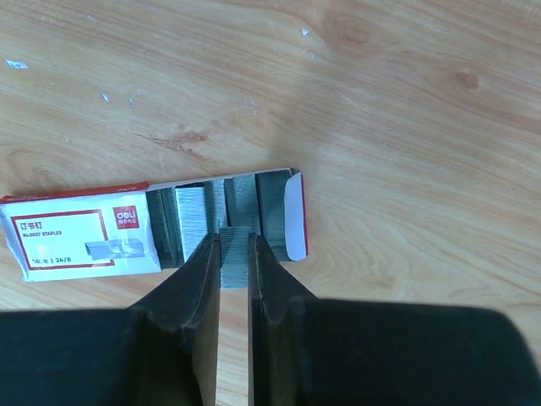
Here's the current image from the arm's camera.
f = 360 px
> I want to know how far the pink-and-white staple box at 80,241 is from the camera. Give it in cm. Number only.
15.0
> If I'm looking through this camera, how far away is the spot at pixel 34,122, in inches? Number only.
5.7
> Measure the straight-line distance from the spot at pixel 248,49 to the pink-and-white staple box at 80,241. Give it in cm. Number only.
10.6
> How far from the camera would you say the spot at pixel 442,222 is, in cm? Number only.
16.4
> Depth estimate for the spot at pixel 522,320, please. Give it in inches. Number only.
7.2
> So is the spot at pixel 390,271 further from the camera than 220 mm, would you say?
No
